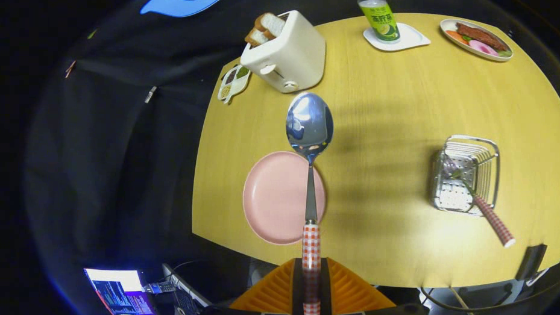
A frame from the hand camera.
0.13 meters — is the white toaster at column 287, row 53 closer than that to the camera? Answer yes or no.
=> no
Next: the small snack dish at column 233, row 83 or the yellow table at column 393, row 109, which is closer to the camera?
=> the yellow table
Report the depth value at the pink plate at column 272, row 197. Report lengths in metres.
=> 0.424 meters
If I'm looking through this camera, how far away is pixel column 191, row 253 (metres)?
=> 0.944 meters
Is distance camera to pixel column 257, row 236 smaller than 0.9 meters? Answer yes or no.
=> yes
Range to pixel column 164, row 197 (metres)?
=> 0.918 meters
Could you check which is nearer to the camera, pixel column 386, row 272 or pixel column 309, row 236?
=> pixel column 309, row 236
Work out how far pixel column 272, row 216 is from the camera's viewpoint. Report lengths in metres.
=> 0.412 meters
